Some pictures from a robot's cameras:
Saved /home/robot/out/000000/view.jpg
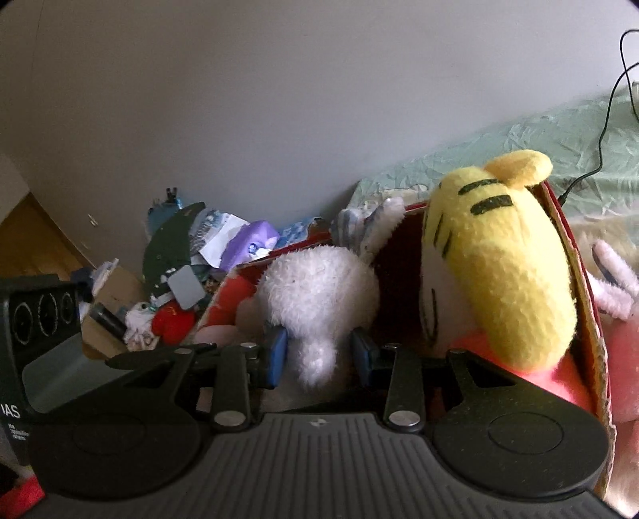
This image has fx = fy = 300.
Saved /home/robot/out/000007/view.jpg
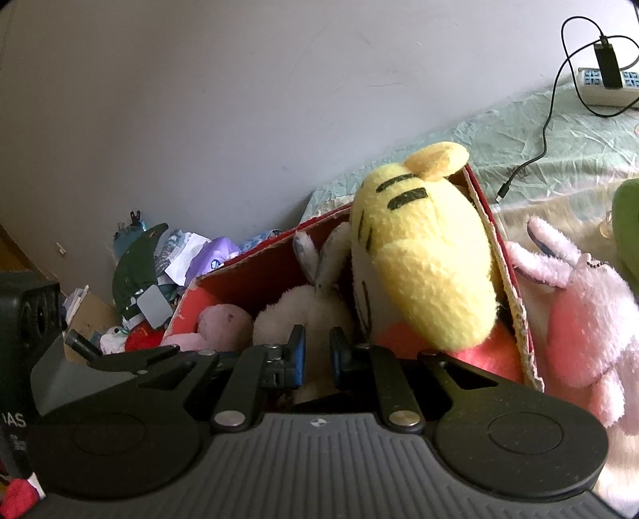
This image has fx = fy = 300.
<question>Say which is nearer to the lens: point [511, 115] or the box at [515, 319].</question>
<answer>box at [515, 319]</answer>
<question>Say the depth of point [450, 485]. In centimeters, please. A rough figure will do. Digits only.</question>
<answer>4</answer>
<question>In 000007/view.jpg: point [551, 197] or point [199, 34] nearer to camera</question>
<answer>point [551, 197]</answer>
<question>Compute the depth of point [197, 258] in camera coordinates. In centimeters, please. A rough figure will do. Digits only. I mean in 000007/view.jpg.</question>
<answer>53</answer>
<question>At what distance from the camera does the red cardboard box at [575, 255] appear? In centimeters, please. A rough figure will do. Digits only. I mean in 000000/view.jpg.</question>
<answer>9</answer>
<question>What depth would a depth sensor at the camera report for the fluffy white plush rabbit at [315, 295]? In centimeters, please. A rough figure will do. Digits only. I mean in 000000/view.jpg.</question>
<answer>13</answer>
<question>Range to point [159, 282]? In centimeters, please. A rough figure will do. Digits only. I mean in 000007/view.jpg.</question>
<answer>49</answer>
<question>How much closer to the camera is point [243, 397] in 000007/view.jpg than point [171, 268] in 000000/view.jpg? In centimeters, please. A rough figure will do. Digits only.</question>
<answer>44</answer>
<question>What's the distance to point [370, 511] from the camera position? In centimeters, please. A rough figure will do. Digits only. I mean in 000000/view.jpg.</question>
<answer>3</answer>
